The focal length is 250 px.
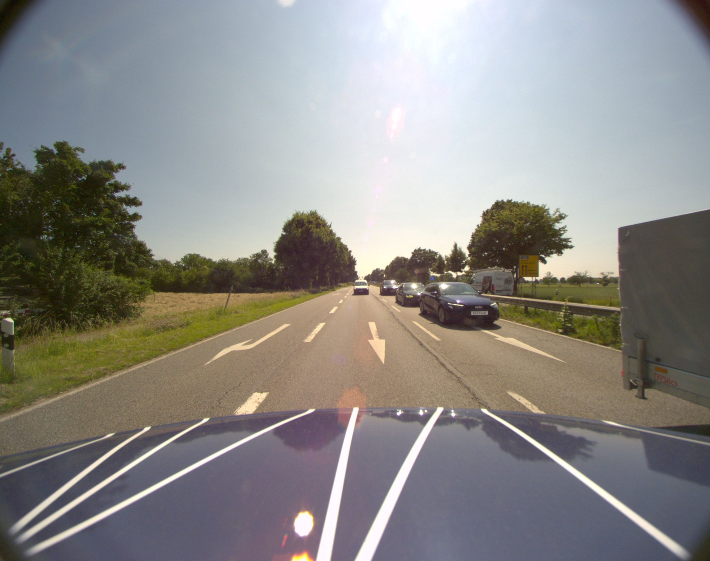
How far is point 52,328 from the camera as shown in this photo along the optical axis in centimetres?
1146

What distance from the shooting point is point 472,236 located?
1367 inches

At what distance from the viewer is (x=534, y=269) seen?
2576 cm

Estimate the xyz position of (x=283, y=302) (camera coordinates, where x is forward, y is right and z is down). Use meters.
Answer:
(21.12, -6.21, 1.61)

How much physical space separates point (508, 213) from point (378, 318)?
26.7m

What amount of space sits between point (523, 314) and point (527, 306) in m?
0.34

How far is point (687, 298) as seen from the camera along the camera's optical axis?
6.97 ft

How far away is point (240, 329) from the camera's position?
9171 millimetres

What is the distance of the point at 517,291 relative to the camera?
66.5 ft

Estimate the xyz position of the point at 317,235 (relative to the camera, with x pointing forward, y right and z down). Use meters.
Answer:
(37.45, -5.87, -7.10)

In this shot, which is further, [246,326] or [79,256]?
[79,256]

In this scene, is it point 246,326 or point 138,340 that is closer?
point 138,340

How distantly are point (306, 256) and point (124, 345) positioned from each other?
31980 millimetres

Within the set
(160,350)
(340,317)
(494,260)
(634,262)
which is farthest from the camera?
(494,260)

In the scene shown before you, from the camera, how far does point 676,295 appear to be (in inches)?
86.6

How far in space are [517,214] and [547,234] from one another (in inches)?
164

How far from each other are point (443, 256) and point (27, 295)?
220 ft

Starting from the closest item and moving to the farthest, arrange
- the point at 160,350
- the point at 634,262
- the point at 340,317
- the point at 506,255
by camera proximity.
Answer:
the point at 634,262, the point at 160,350, the point at 340,317, the point at 506,255

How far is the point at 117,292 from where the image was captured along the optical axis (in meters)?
14.2

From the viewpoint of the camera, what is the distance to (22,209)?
538 inches

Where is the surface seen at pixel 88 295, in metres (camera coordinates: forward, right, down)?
(12.61, -13.58, 0.61)

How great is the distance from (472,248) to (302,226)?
2555 centimetres

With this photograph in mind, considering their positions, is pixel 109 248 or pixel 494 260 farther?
pixel 494 260
